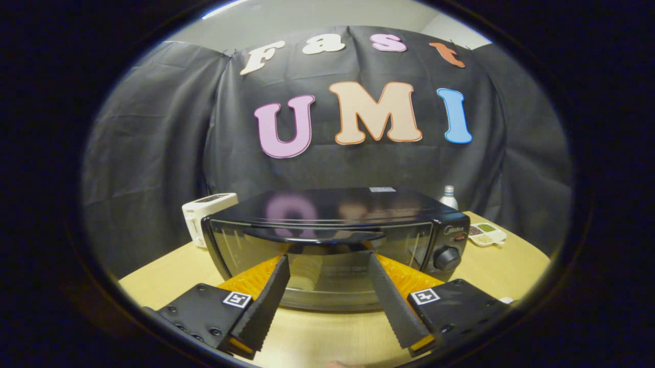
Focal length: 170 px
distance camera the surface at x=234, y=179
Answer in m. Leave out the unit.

0.725

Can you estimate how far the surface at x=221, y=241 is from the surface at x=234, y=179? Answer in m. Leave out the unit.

0.665

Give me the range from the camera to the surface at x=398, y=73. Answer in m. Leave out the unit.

0.500

